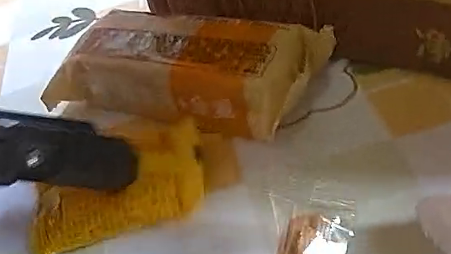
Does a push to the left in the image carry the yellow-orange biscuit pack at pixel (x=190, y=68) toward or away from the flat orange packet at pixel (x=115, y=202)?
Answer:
Toward.
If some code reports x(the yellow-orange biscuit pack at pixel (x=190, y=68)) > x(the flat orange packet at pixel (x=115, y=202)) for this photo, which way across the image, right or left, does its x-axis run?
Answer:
Right.
